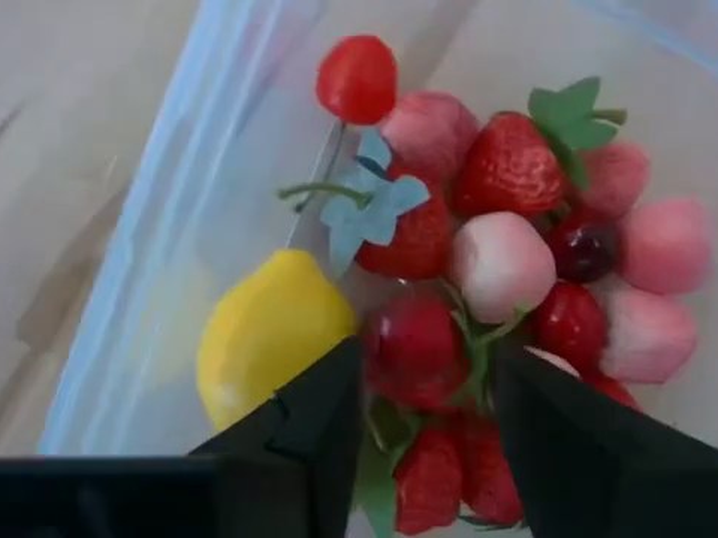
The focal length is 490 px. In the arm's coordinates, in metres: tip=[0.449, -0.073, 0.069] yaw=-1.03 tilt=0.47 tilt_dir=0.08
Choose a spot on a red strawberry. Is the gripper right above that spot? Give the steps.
Red strawberry: pixel (415, 348)
Where the gripper would land: (408, 351)
Gap right in the image ≈ 0.002 m
Gap up in the image ≈ 0.001 m
Image right, in the arm's axes = (cos(yaw), sin(yaw)) = (cos(-1.03), sin(-1.03)) = (0.515, -0.857)
Image up, in the arm's axes = (-sin(yaw), cos(yaw)) = (0.857, 0.515)
Move = gap right * image right + gap up * image up = 0.002 * (0.515, -0.857) + 0.001 * (0.857, 0.515) = (0.002, -0.001) m
Target = tip + move = (0.449, -0.073) + (0.002, -0.001) = (0.451, -0.074) m
Length of the move = sqrt(0.002^2 + (-0.001)^2) = 0.002 m
Lined up (within 0.02 m)? 0.002 < 0.02, so yes
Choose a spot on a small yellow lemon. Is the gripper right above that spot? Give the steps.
Small yellow lemon: pixel (271, 334)
Where the gripper would land: (408, 351)
Gap right in the image ≈ -0.035 m
Gap up in the image ≈ 0.006 m
Image right, in the arm's axes = (cos(yaw), sin(yaw)) = (cos(-1.03), sin(-1.03)) = (0.515, -0.857)
Image up, in the arm's axes = (-sin(yaw), cos(yaw)) = (0.857, 0.515)
Move = gap right * image right + gap up * image up = -0.035 * (0.515, -0.857) + 0.006 * (0.857, 0.515) = (-0.013, 0.033) m
Target = tip + move = (0.449, -0.073) + (-0.013, 0.033) = (0.436, -0.040) m
Length of the move = sqrt((-0.013)^2 + 0.033^2) = 0.035 m
Lined up (within 0.02 m)? 0.035 >= 0.02, so no
